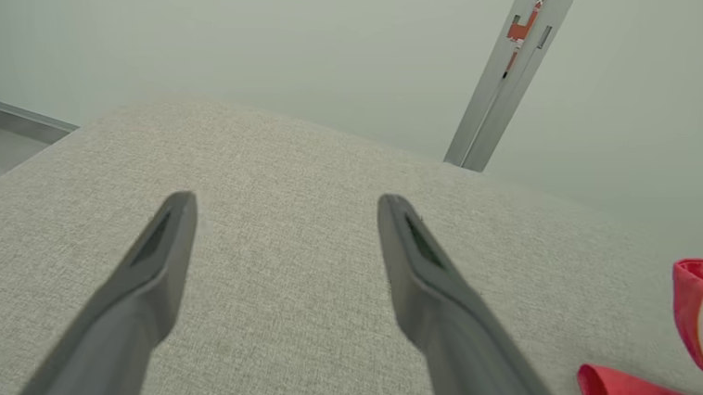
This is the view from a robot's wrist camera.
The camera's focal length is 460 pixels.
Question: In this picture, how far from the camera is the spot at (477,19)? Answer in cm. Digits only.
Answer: 74.3

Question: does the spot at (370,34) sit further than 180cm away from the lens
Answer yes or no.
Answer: No

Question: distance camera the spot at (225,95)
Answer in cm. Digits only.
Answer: 84.0

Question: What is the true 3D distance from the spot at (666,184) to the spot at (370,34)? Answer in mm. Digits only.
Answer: 553

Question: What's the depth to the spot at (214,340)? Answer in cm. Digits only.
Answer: 24.3

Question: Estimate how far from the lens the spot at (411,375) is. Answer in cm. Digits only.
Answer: 26.5

